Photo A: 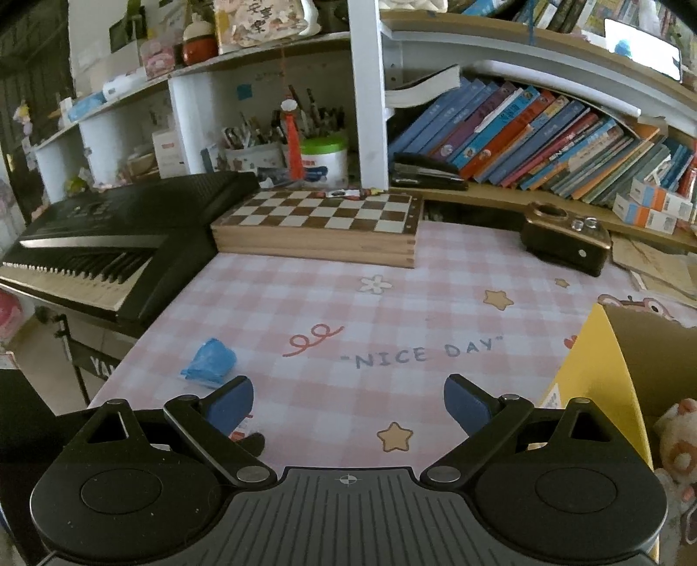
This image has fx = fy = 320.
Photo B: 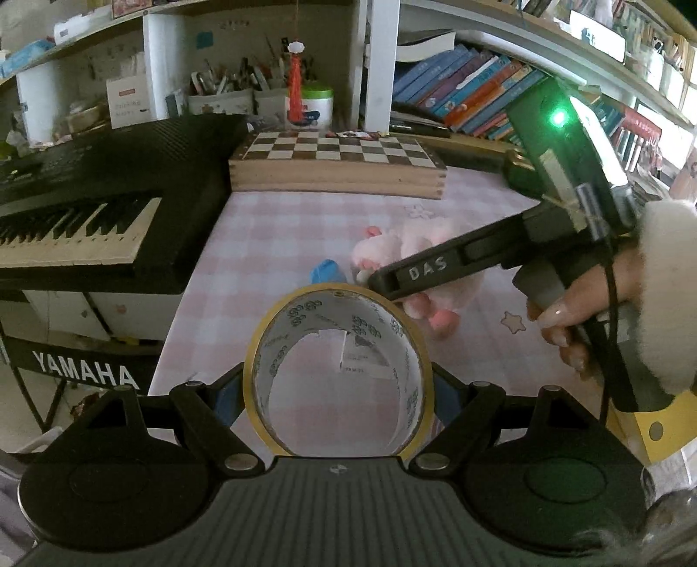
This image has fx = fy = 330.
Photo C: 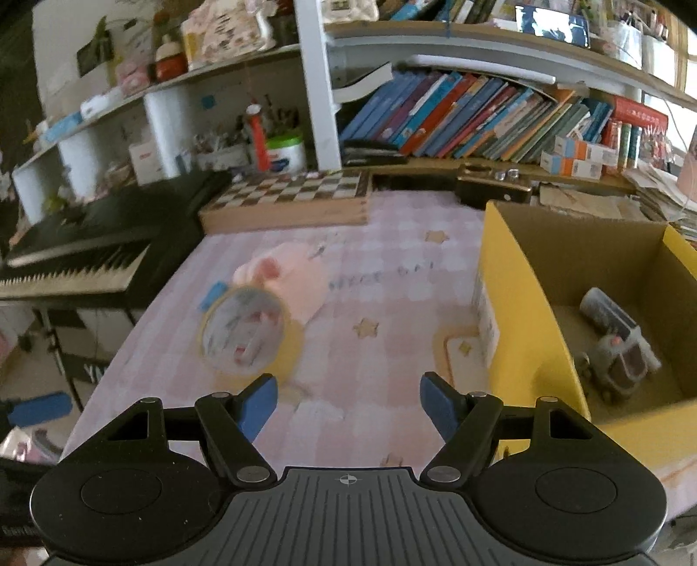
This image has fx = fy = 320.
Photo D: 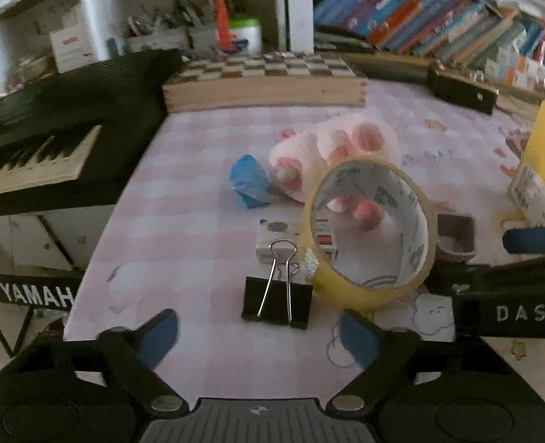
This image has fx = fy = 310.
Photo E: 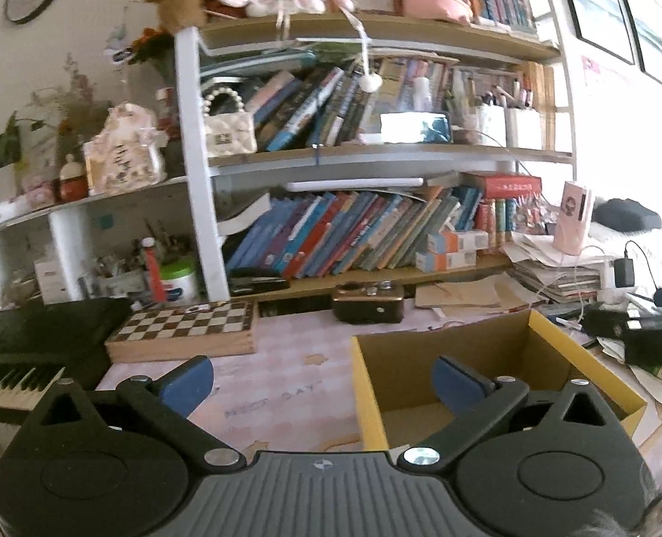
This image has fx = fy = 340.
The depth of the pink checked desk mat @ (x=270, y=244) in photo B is 0.328 metres.
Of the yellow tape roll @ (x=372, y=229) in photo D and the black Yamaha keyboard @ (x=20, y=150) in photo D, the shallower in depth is the yellow tape roll.
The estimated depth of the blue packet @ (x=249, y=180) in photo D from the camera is 0.249 metres.
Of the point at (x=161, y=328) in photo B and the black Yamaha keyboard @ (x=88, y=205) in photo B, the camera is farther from the point at (x=161, y=328) in photo B.
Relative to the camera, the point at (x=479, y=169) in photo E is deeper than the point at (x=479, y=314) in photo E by 0.329 metres.
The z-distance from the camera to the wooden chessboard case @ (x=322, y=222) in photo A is 0.400 metres.
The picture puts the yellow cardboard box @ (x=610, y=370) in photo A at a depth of 0.125 metres.
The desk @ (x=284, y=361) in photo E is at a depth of 0.532 metres.
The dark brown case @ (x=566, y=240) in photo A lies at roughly 0.358 metres from the camera.
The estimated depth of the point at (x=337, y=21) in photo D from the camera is 0.516 metres.
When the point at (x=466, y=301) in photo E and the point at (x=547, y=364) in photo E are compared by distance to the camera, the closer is the point at (x=547, y=364) in photo E.
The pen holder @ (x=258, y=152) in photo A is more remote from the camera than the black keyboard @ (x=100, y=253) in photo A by 0.170 metres.
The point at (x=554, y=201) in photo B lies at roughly 0.119 metres from the camera.
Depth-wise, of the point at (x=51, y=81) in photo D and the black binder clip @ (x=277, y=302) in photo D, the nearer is the black binder clip @ (x=277, y=302) in photo D.
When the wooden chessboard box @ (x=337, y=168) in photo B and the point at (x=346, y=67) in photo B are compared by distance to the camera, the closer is the wooden chessboard box @ (x=337, y=168) in photo B.
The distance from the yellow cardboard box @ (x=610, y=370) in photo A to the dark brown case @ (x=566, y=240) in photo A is 0.303 metres.
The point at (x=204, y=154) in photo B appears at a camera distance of 0.398 metres.
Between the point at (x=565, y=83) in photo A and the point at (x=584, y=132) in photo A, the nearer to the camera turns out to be the point at (x=565, y=83) in photo A.
